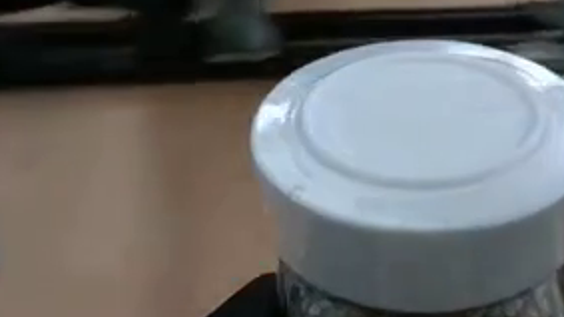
Query: Is distance camera to the spot at pixel (441, 250) smaller than 2.6 cm? Return a boolean.
Result: false
Query: Compute the depth of the spot at pixel (30, 58) in camera coordinates. A rough figure will do. Tell me briefly.
Result: Its depth is about 56 cm.
Query: Between the spot at pixel (62, 40) and the spot at pixel (445, 142), what's the distance? A rough figure will do. Tell me briefly.
Result: Straight line: 56 cm.
Query: How far from the camera would you say the spot at pixel (489, 18) is? A rough figure will do. Tell me briefly.
Result: 60 cm from the camera.
Query: Could you estimate how far the spot at pixel (202, 140) is from the camera? A rough figure will do. Tell me briefly.
Result: I'd estimate 52 cm.
Query: what depth is the spot at pixel (445, 142) at
A rough figure will do. Tell me briefly.
Result: I'd say 7 cm.
